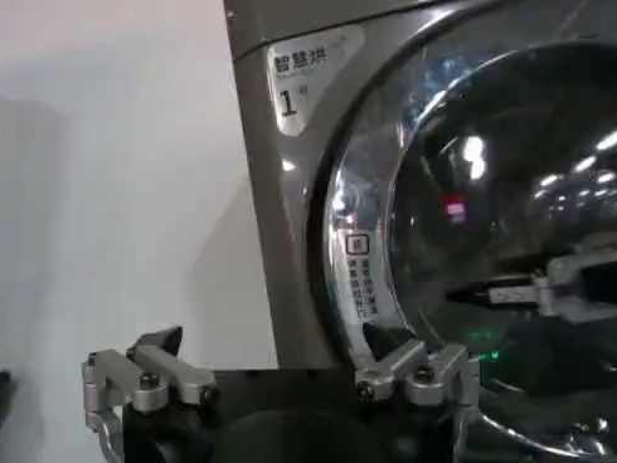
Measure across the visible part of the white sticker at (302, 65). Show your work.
Real size ~ 8.8 cm
Opposite edges: (273, 45), (328, 84)
Size in the image = sqrt((328 - 273)**2 + (84 - 45)**2) = 67 px
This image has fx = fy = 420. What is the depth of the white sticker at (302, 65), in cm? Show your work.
Distance = focal length * real size / size in the image = 420 * 8.8 / 67 = 55.2 cm
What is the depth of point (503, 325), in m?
0.465
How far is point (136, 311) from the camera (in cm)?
129.5
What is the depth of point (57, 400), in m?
1.298
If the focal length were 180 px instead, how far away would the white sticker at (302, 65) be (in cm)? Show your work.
Distance = focal length * real size / size in the image = 180 * 8.8 / 67 = 23.6 cm
